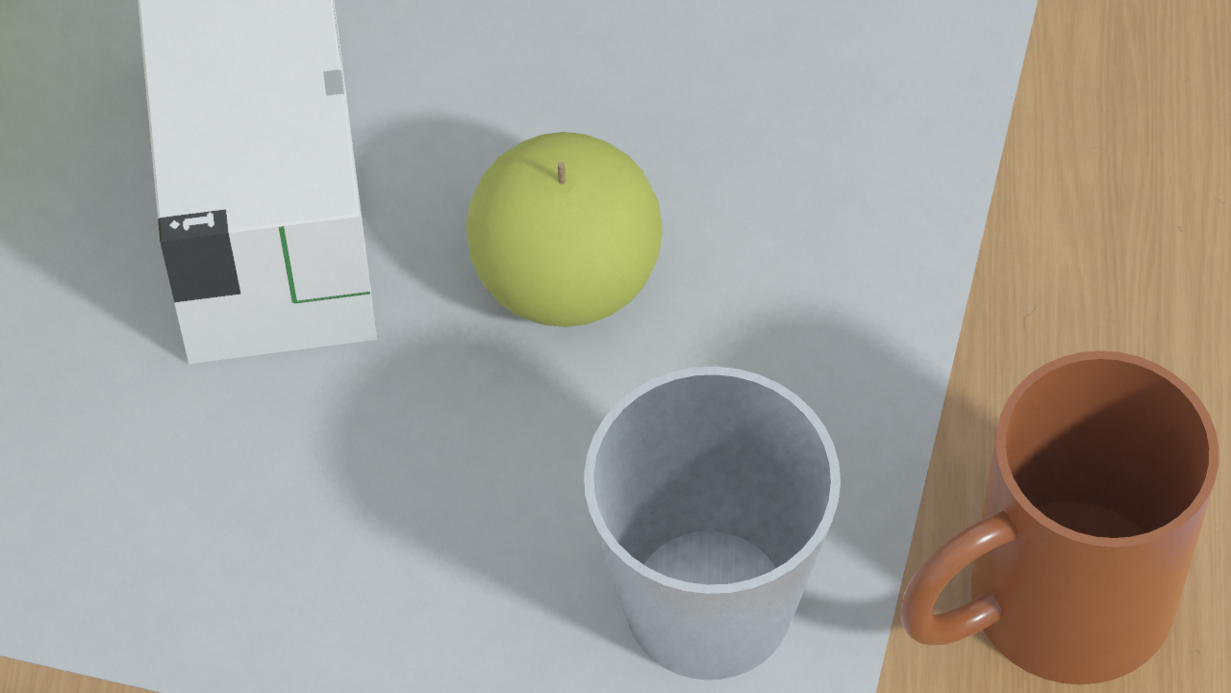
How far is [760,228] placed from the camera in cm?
124.2

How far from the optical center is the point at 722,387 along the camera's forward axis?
1.114 m

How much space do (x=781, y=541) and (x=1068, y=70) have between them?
23.0 centimetres

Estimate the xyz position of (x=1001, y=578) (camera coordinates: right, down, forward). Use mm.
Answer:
(123, 74, 1121)

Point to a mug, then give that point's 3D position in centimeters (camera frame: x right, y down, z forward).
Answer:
(1089,478), at (15.8, 4.4, 116.7)

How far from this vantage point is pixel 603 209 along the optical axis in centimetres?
117.7

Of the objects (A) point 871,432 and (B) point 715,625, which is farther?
(A) point 871,432

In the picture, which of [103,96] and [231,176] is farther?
[103,96]

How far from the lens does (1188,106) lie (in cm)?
126.6

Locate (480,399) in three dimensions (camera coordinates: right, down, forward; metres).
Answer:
(-0.047, 0.018, 1.208)

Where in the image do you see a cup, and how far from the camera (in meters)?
(711, 514), 1.170 meters

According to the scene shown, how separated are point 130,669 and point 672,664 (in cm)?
17.9

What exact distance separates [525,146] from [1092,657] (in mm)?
257

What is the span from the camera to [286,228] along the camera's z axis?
1.150 metres

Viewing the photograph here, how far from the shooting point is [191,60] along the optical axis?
1.181 m

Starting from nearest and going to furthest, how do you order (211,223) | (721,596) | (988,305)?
(721,596) → (211,223) → (988,305)

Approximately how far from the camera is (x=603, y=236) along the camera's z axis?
3.858 ft

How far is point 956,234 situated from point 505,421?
175 millimetres

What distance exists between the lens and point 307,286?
3.881 ft
